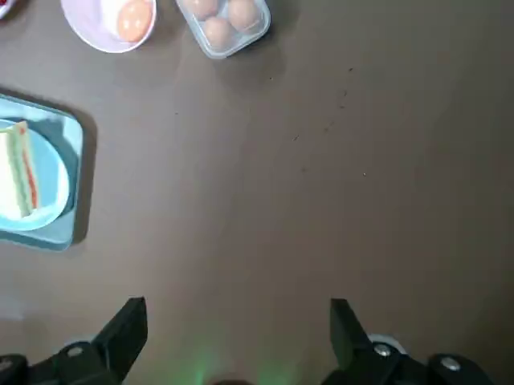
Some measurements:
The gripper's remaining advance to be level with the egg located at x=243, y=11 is 26.1 centimeters.
